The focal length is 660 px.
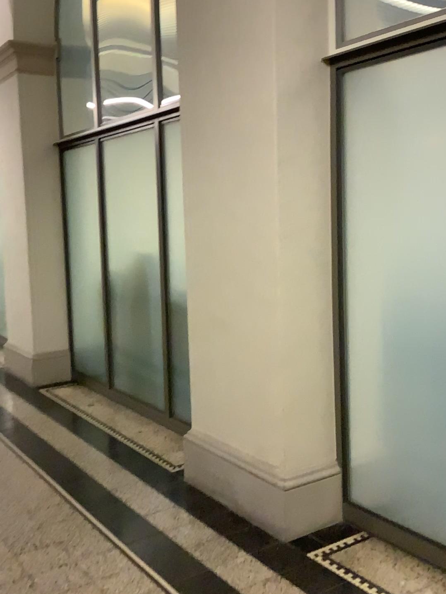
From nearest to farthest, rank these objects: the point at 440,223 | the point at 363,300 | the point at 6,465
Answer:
the point at 440,223
the point at 363,300
the point at 6,465

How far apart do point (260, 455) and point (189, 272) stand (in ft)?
3.38

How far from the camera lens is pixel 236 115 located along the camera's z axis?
122 inches

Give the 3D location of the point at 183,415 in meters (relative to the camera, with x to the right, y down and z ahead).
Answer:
(-0.27, 0.82, 4.58)

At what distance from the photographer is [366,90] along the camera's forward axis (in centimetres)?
293

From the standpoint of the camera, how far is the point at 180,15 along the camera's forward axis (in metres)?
3.35

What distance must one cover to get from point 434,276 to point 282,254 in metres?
0.67

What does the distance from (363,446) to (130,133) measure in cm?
288

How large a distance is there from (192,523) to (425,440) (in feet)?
3.89

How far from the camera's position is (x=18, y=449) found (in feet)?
14.1

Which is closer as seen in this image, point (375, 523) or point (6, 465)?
point (375, 523)

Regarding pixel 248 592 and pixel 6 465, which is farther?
pixel 6 465

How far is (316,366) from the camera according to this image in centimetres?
312

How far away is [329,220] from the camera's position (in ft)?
10.2

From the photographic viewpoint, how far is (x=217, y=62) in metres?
3.21

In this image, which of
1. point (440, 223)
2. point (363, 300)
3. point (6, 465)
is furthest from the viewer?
point (6, 465)

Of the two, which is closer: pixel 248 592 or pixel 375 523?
pixel 248 592

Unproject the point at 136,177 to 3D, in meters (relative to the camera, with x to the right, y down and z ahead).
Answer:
(-0.63, -0.88, 4.78)

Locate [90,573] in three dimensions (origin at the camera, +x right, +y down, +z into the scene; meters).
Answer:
(-0.56, 1.16, 2.80)

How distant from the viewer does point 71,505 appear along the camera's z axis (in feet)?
11.3

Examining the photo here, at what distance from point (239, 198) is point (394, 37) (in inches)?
38.3

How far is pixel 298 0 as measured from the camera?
293 centimetres

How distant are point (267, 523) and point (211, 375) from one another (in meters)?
0.79
